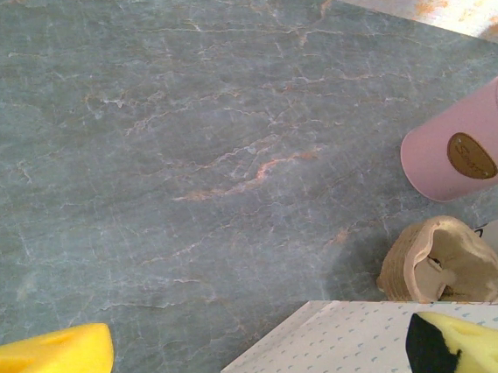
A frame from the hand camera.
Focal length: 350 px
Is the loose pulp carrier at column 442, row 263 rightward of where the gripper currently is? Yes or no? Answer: Yes.
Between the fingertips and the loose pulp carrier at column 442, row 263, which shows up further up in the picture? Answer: The loose pulp carrier at column 442, row 263.
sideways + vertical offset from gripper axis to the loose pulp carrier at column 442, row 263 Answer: Right 19.6 centimeters, down 14.5 centimeters.
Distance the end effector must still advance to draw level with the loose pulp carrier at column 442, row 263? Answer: 23.3 centimeters.
